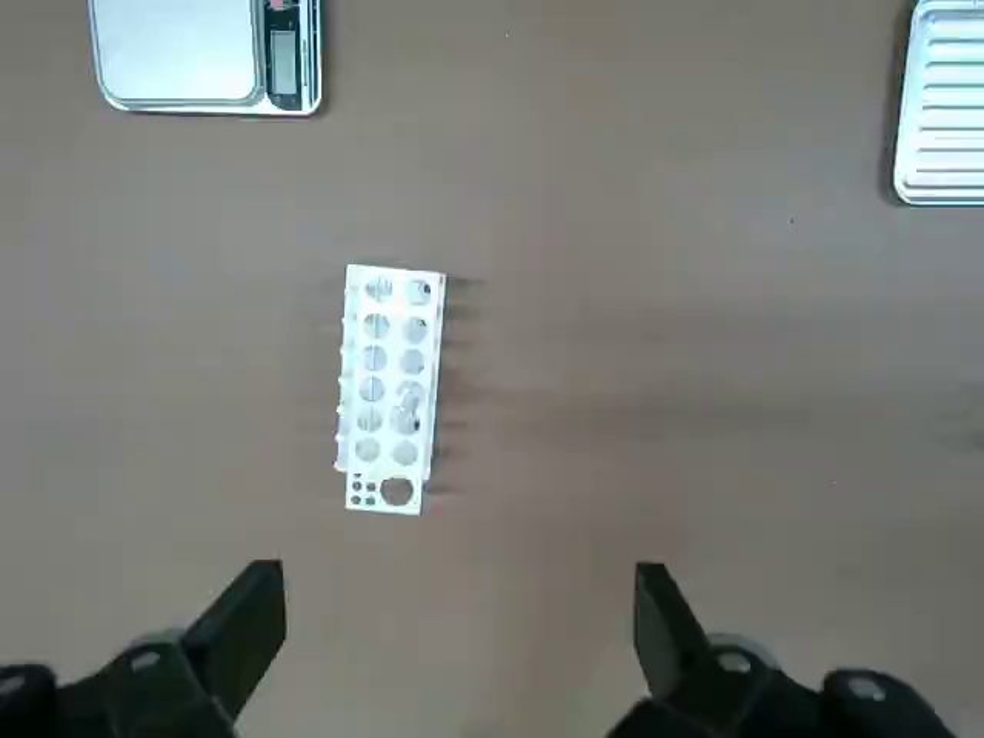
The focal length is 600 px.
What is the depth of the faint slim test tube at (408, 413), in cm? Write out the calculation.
Actual size ≈ 4.2 cm
Edges: (408, 386), (408, 432)
Apparent size = 432 - 386 = 46 px
Distance = focal length · actual size / apparent size = 600 · 4.2 / 46 = 54.8 cm
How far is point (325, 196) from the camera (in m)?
0.59
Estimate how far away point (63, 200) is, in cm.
59.0
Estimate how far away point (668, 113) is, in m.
0.58
